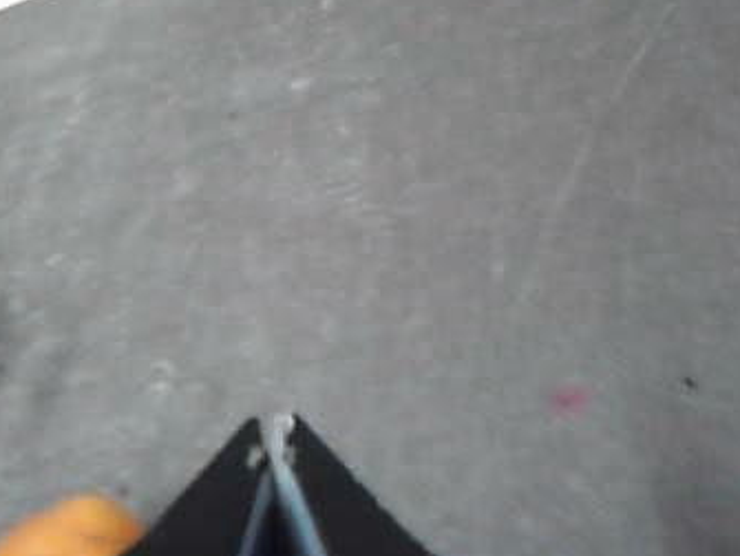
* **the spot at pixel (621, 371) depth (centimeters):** 32.5
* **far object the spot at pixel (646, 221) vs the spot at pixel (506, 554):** spot at pixel (646, 221)
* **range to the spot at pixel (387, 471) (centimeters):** 32.7
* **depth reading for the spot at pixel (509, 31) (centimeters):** 49.3
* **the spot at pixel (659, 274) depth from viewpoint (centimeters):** 34.9
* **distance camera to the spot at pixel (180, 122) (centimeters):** 54.2
